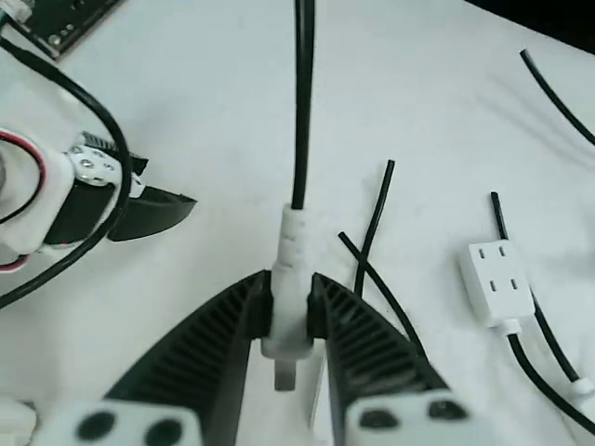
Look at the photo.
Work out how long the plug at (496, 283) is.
5.4 centimeters.

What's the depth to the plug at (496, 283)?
24.6 centimeters.

